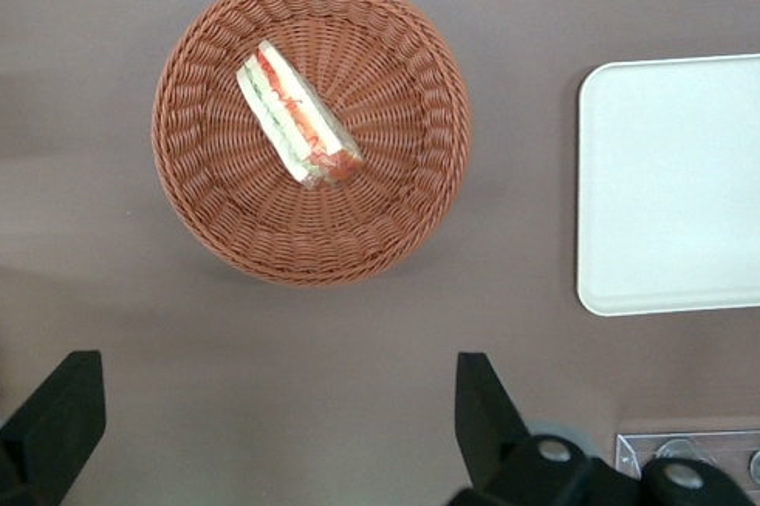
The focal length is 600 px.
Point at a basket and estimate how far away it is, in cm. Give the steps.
Position in the image: (200, 197)
Opposite edges: (184, 223), (436, 34)
Size in pixels = sqrt((436 - 184)^2 + (223 - 34)^2) = 315 px
Physical size ≈ 29.1 cm
Distance = focal length * physical size / size in pixels = 600 * 29.1 / 315 = 55.4 cm
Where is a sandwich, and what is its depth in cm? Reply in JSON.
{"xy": [301, 118], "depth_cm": 50.1}
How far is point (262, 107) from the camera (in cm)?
52.8
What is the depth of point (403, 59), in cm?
57.6
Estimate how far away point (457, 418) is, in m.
0.145
